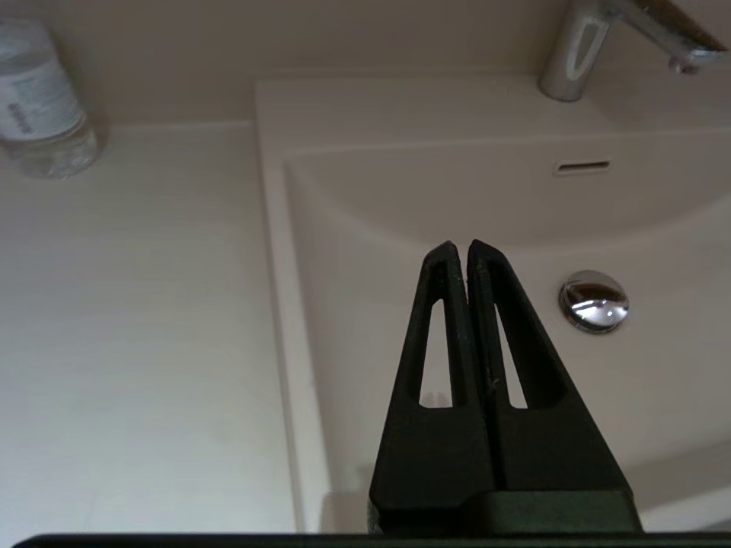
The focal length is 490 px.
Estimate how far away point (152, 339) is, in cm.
35.2
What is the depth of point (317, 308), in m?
0.36
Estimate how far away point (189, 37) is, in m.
0.43
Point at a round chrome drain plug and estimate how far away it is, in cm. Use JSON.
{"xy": [592, 294], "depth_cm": 49.7}
